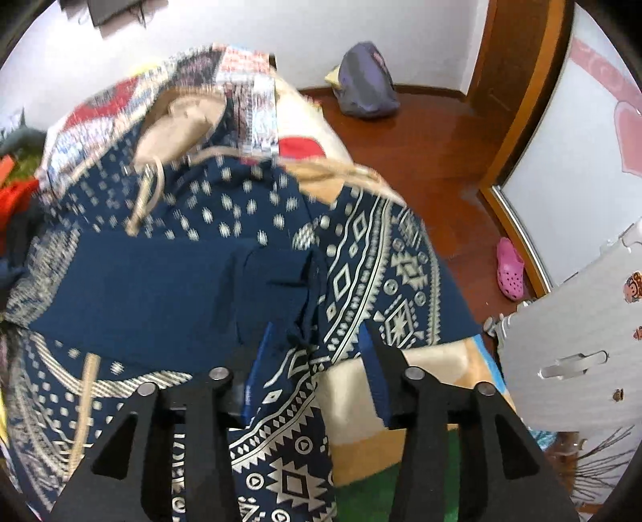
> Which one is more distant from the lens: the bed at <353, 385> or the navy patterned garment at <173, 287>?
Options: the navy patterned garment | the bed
the navy patterned garment
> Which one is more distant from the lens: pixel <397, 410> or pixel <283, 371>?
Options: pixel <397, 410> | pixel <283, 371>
pixel <283, 371>
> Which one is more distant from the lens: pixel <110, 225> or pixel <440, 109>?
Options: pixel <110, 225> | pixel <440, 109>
pixel <440, 109>
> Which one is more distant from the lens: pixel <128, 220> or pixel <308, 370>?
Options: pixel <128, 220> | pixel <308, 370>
pixel <128, 220>
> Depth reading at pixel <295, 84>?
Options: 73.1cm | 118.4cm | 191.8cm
118.4cm
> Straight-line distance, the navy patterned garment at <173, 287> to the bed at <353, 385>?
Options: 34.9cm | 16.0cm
16.0cm
